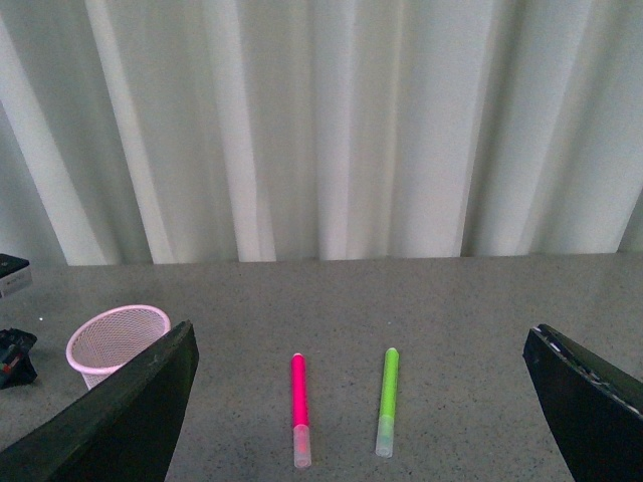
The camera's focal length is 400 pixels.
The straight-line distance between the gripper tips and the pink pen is fifteen inches.
